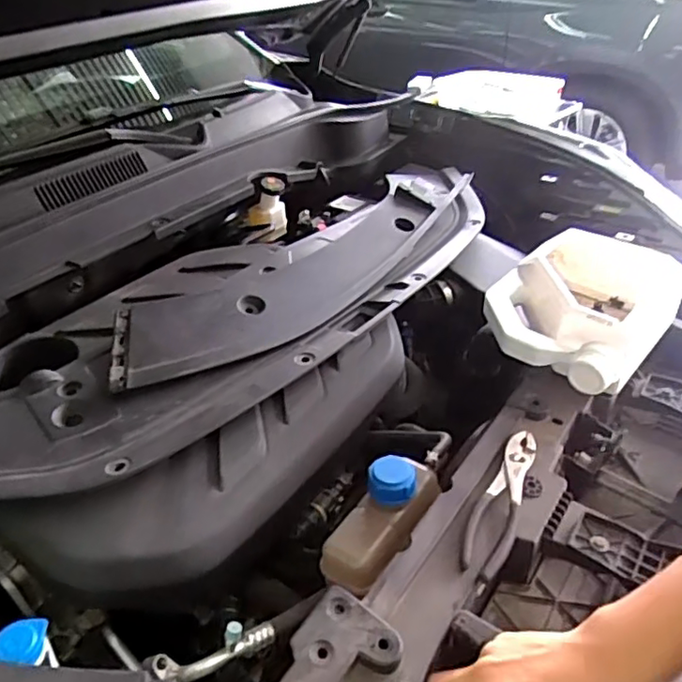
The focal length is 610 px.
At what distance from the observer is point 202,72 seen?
5.443ft

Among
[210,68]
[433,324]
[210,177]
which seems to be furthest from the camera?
[210,68]

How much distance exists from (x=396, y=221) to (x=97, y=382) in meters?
0.597

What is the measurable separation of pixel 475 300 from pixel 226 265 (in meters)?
0.453

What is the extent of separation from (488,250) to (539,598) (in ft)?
2.099

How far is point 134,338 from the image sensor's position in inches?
31.32

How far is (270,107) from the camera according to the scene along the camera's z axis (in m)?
1.390

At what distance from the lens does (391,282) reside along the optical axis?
982mm

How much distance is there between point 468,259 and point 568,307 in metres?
0.335

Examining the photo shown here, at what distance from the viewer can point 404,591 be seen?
1.937 ft

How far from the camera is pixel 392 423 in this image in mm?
962

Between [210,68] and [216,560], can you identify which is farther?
[210,68]

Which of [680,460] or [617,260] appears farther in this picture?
[617,260]

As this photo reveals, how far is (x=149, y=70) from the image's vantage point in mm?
1657

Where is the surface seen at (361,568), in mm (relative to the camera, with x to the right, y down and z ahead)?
(21, 237, 655)

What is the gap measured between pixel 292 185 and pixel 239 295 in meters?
0.488

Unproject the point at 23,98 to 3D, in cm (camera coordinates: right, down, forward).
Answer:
(-108.9, -83.1, 198.9)

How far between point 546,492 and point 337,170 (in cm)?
92.9

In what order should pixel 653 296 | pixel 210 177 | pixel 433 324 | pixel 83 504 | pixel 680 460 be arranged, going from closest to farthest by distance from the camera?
pixel 83 504
pixel 680 460
pixel 653 296
pixel 433 324
pixel 210 177

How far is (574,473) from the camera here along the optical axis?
763mm

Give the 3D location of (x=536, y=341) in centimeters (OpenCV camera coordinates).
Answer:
(25.0, 0.0, 79.2)

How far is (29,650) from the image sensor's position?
55.1 centimetres

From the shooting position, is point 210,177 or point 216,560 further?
point 210,177
